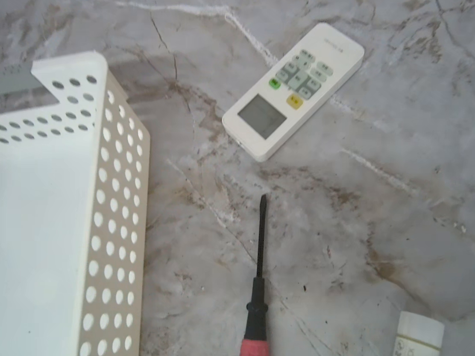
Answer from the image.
Pulling the remote control at (320, 62) to centre it in the picture: is the leading edge its right or left side? Answer: left
If the camera pans right, does the remote control at (320, 62) leave the frame earlier or later than whatever is at the centre right now? Answer: later
